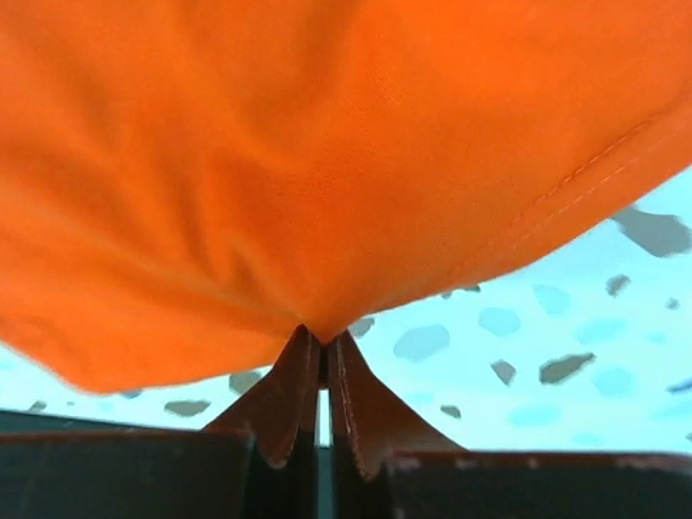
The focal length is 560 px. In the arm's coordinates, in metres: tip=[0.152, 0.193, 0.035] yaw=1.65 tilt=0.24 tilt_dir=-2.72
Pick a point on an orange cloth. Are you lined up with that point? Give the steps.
Orange cloth: pixel (165, 140)
Going straight down, the gripper lands at: (327, 317)
Error right in the image ≈ -0.041 m
Error up in the image ≈ 0.046 m
Image right, in the arm's axes = (cos(yaw), sin(yaw)) = (cos(1.65), sin(1.65)) = (-0.079, 0.997)
Image up, in the arm's axes = (-sin(yaw), cos(yaw)) = (-0.997, -0.079)
Move = error right * image right + error up * image up = -0.041 * (-0.079, 0.997) + 0.046 * (-0.997, -0.079) = (-0.043, -0.045) m
Goal = tip + move = (0.152, 0.193) + (-0.043, -0.045) = (0.109, 0.148) m
Length of the move = sqrt((-0.043)^2 + (-0.045)^2) = 0.062 m
Lined up (within 0.02 m)? 0.062 >= 0.02, so no
